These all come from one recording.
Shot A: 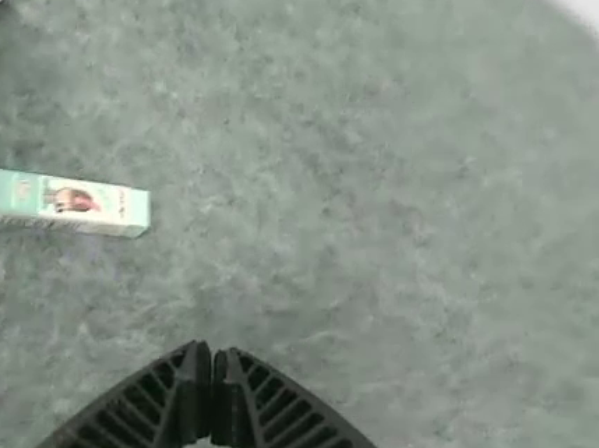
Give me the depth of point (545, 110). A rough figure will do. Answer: 43 centimetres
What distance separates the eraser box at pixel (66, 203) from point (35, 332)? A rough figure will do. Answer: 5 centimetres
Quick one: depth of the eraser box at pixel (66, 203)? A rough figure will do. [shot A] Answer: 23 centimetres
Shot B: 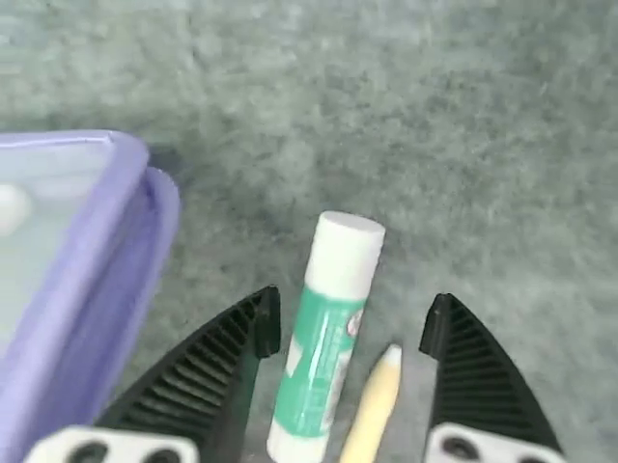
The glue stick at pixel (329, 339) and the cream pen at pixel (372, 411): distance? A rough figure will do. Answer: 3 centimetres
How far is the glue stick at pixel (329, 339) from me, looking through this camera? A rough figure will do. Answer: 13 centimetres
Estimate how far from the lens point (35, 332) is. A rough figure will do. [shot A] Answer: 22 centimetres
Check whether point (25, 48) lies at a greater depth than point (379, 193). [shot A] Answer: no
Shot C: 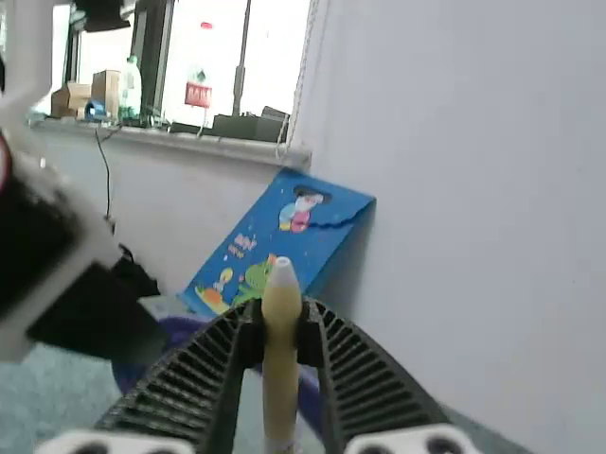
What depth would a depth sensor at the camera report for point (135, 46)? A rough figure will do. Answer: 133 centimetres
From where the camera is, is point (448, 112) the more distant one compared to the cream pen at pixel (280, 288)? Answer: yes
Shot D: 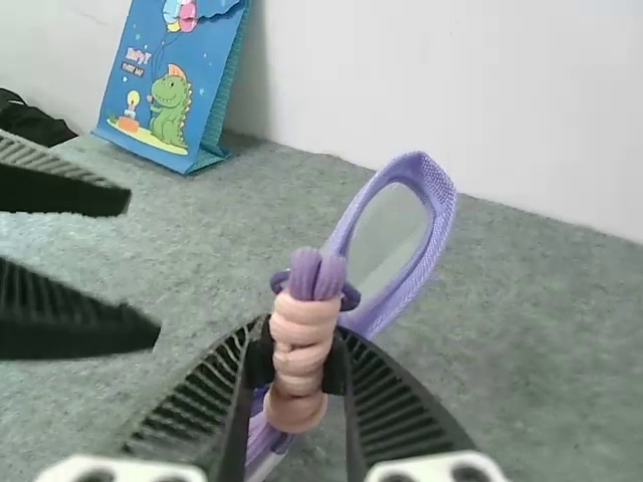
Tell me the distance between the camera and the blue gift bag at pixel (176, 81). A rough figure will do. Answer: 56 centimetres
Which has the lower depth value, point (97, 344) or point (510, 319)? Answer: point (97, 344)
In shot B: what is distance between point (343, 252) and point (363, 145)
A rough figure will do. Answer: 3 centimetres
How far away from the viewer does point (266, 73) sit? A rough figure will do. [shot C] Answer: 85 centimetres
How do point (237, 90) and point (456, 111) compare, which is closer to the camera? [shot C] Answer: point (456, 111)
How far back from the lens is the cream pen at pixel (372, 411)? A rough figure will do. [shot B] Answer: 14 centimetres
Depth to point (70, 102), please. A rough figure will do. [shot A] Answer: 25 centimetres
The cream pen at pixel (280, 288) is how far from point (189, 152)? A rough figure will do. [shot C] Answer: 76 centimetres
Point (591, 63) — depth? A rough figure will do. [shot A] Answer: 48 centimetres
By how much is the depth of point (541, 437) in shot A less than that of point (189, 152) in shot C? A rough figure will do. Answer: 50 centimetres
